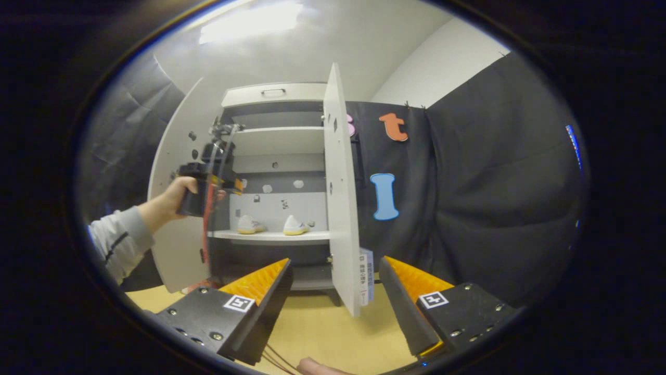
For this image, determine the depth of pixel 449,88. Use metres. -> 0.825 m
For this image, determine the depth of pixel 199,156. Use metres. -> 0.431 m
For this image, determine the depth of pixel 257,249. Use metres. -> 0.739 m
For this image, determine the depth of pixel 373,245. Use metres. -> 0.914 m
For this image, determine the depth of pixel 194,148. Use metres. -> 0.390 m
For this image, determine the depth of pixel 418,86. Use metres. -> 1.175 m
